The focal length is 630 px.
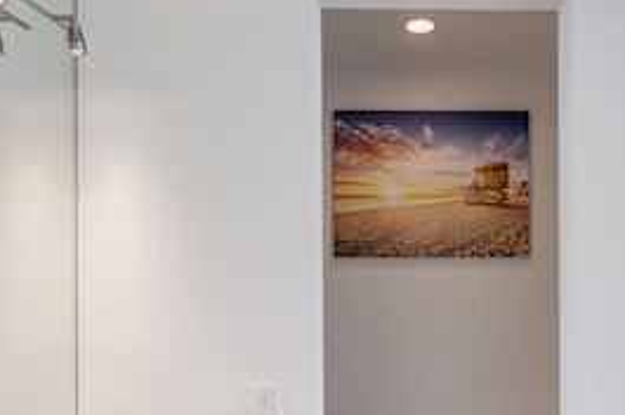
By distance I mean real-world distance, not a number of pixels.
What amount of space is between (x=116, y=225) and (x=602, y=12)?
1.45 meters

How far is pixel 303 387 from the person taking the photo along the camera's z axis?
1712 mm

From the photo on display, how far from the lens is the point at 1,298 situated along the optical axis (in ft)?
5.26

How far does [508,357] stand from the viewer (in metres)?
3.06

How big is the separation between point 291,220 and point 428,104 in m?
1.68

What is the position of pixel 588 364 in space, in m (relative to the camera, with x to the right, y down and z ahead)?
(0.76, 0.43, 1.60)

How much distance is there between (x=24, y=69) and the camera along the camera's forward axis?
1.76 m

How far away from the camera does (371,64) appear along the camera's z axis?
10.7 ft

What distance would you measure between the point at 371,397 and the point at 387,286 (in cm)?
58

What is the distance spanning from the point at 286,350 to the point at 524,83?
2.12 metres

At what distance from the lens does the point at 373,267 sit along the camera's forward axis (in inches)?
126

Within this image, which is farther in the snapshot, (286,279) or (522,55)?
(522,55)

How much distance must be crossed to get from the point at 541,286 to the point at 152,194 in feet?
6.71

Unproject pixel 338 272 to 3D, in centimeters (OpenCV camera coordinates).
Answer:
(15, 34, 322)

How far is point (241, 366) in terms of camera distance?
1744mm

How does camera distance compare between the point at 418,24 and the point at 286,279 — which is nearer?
the point at 286,279

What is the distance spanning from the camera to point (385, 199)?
10.5 feet

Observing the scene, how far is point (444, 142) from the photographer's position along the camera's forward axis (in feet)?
10.5

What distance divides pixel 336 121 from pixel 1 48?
5.84ft

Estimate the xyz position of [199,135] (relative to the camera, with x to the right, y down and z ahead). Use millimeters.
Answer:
(-290, -183, 1844)

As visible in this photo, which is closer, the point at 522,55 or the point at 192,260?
the point at 192,260
